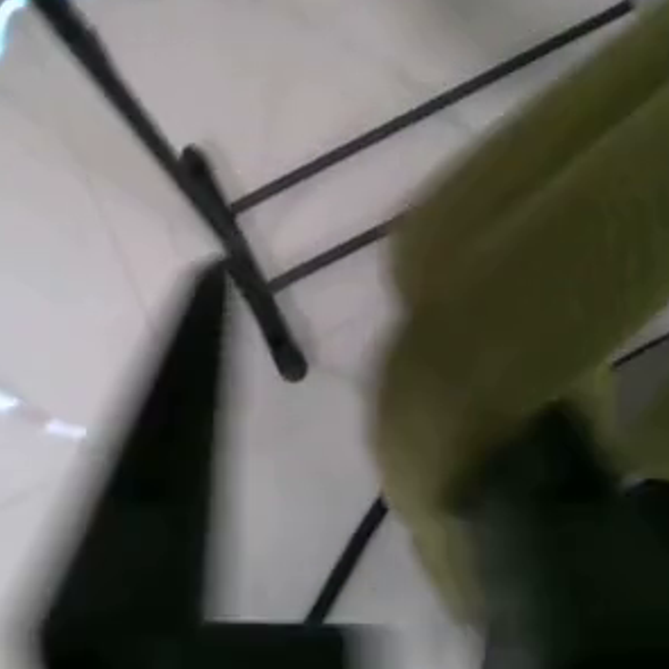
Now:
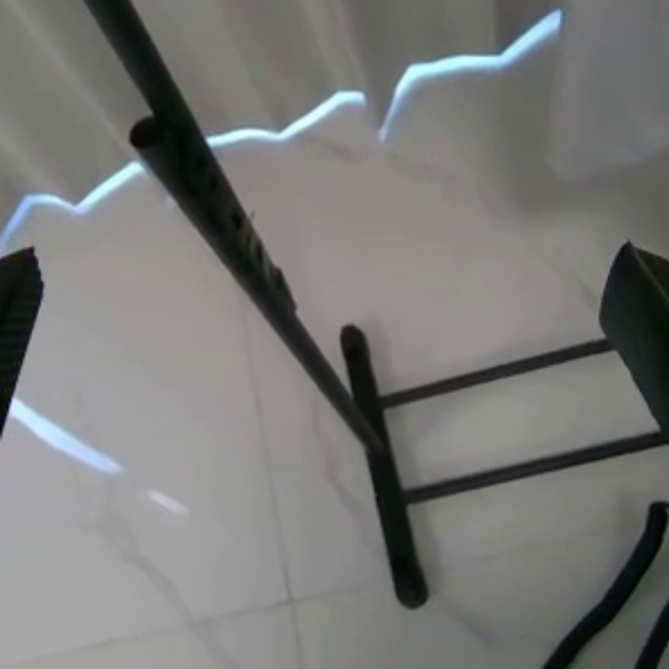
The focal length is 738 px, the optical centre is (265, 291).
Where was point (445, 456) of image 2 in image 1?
[301, 242]
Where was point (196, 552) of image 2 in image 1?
[85, 390]
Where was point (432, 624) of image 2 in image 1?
[317, 390]
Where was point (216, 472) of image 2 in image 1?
[89, 313]
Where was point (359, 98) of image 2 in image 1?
out of view
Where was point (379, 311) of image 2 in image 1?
[215, 126]
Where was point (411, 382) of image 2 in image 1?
[258, 183]
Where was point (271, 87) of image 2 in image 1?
out of view
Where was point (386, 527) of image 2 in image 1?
[259, 317]
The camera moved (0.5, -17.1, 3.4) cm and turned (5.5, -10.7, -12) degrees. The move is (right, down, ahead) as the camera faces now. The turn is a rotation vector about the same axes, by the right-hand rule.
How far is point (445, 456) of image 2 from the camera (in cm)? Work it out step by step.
In image 1: (301, 242)
Lens distortion: small
With the camera's turn undone = (301, 242) rotated by (-5.5, 10.7, 12) degrees = (443, 336)
Parallax in y = 336 - 456 = -120 px
Pixels from centre = 336 - 291 = 45 px
Depth = (focal length * move down - pixels from centre * move ahead) / parallax = (738 * (-17.1) - 45 * 3.4) / (-120) = (-12619.8 - 153) / (-120) = -12772.8 / (-120) = 106.4 cm
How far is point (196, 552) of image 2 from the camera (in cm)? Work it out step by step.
In image 1: (85, 390)
Lens distortion: small
With the camera's turn undone = (85, 390) rotated by (-5.5, 10.7, 12) degrees = (200, 434)
Parallax in y = 434 - 552 = -118 px
Pixels from centre = 434 - 291 = 143 px
Depth = (focal length * move down - pixels from centre * move ahead) / parallax = (738 * (-17.1) - 143 * 3.4) / (-118) = (-12619.8 - 486.2) / (-118) = -13106 / (-118) = 111.1 cm
